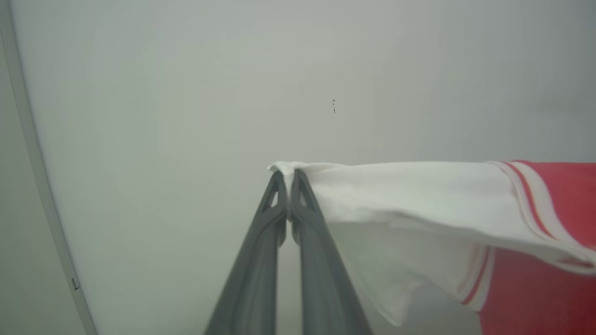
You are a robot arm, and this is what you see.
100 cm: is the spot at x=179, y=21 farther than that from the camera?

No

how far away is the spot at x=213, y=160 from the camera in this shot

About 58.4 cm

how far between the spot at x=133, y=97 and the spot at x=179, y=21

About 22.2 cm

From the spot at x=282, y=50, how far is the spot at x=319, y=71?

About 10.6 cm

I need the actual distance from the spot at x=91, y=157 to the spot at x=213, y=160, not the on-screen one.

About 31.7 cm

